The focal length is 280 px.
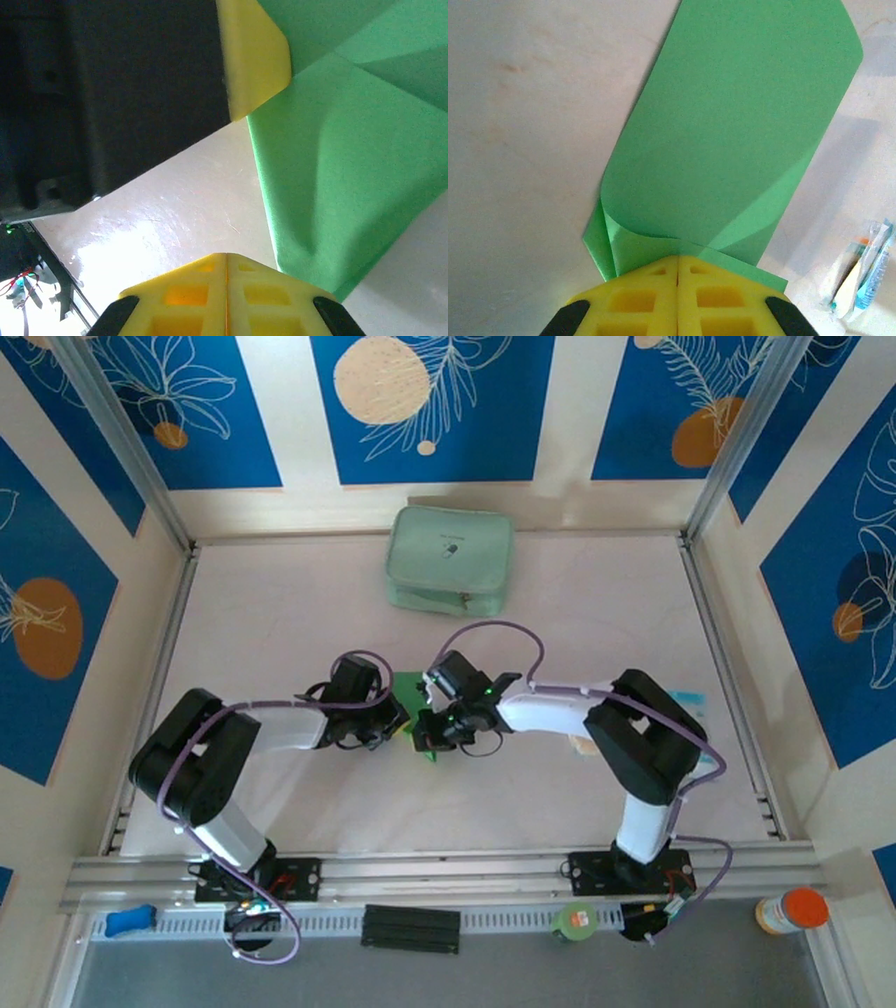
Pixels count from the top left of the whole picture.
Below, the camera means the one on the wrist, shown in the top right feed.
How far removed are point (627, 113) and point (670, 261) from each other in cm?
4.8

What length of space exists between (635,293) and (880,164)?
0.258 metres

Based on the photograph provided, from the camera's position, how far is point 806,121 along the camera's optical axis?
0.379 feet

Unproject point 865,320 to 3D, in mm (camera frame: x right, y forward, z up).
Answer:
(407, 577, -324)

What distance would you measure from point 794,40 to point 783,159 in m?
0.046

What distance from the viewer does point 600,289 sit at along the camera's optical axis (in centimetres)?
6.8

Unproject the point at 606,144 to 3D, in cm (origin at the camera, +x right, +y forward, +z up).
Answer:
(-1.5, 6.2, 0.5)

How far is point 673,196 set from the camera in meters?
0.083

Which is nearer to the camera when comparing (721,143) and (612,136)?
(612,136)

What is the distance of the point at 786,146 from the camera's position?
0.112 m

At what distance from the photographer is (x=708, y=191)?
0.301 feet

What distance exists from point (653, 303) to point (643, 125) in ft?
0.148

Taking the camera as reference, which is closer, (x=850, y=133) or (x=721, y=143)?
(x=721, y=143)

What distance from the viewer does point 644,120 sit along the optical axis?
6.6 cm

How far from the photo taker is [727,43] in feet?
0.242

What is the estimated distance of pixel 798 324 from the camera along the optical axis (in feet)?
0.175

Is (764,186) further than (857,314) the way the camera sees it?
No

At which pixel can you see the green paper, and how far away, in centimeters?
[742,126], 9.0 centimeters
